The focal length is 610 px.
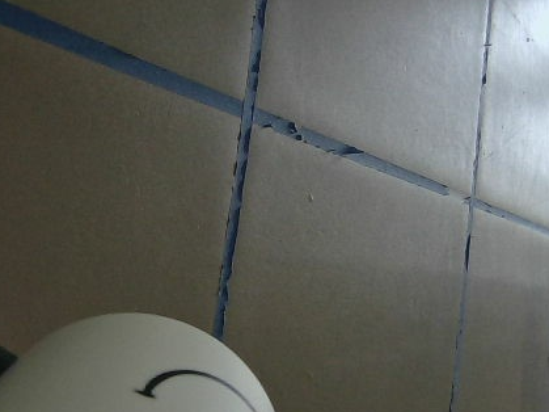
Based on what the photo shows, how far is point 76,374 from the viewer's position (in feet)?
0.34

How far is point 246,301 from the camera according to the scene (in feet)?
1.27

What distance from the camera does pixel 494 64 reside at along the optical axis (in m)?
0.76

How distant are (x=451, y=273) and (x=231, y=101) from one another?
409 mm

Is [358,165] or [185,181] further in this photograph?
[358,165]

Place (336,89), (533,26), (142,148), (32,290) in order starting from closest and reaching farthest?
(32,290), (142,148), (336,89), (533,26)

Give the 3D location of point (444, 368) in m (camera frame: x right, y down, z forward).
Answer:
(0.186, 0.177, 0.678)

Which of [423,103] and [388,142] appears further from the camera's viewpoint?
[423,103]

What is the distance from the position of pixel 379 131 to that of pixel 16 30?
1.121 ft

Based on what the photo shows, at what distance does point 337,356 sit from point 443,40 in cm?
34.7

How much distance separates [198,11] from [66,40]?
0.306ft

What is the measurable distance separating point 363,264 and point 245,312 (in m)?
0.16

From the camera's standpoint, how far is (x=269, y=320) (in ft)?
1.35

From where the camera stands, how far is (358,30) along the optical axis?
1.607ft

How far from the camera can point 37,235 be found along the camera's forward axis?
0.864ft

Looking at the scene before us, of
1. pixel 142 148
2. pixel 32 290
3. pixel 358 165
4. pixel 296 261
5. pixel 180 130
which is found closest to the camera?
pixel 32 290

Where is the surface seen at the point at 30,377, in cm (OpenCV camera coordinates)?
(-4.2, 3.0, 10.4)

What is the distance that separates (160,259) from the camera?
12.81 inches

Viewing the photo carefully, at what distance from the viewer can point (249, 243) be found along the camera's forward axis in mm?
389

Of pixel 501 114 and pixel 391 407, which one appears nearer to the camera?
pixel 391 407

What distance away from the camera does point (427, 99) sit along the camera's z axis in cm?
61.1

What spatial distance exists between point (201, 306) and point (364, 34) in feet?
0.89

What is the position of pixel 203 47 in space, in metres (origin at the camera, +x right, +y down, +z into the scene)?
(-0.040, -0.090, 0.345)
